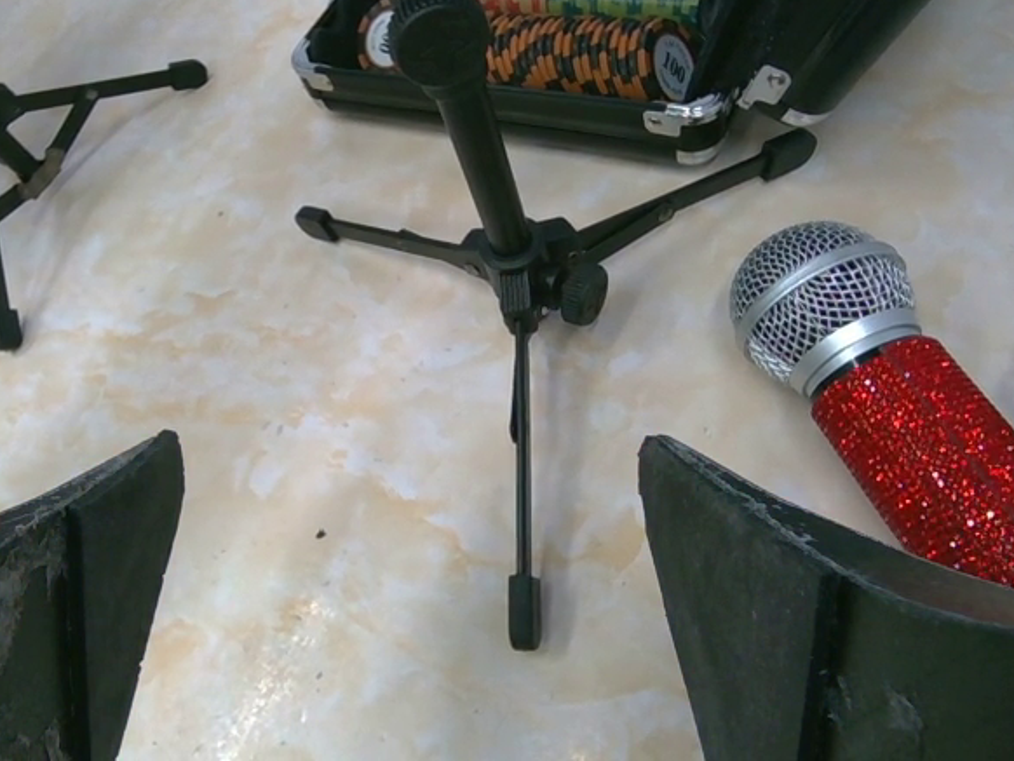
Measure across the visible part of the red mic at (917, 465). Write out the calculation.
Real span: about 3.8 cm
Opposite edges: (871, 501), (994, 407)
Span in the image = sqrt((994 - 871)^2 + (501 - 407)^2) = 155 px
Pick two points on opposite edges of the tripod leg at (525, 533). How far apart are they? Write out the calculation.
Real span: about 10.6 cm
Opposite edges: (525, 323), (525, 650)
Span in the image = 650 - 323 = 327 px
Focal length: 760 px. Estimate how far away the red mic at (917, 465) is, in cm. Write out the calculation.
Distance = focal length * real span / span in the image = 760 * 3.8 / 155 = 18.6 cm
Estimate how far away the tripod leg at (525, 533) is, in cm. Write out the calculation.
Distance = focal length * real span / span in the image = 760 * 10.6 / 327 = 24.6 cm
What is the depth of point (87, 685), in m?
0.11
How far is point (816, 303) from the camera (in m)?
0.21
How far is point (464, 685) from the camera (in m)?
0.23
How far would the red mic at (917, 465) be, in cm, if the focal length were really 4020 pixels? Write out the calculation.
Distance = focal length * real span / span in the image = 4020 * 3.8 / 155 = 98.6 cm
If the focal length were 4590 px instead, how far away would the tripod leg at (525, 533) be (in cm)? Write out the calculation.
Distance = focal length * real span / span in the image = 4590 * 10.6 / 327 = 148.8 cm
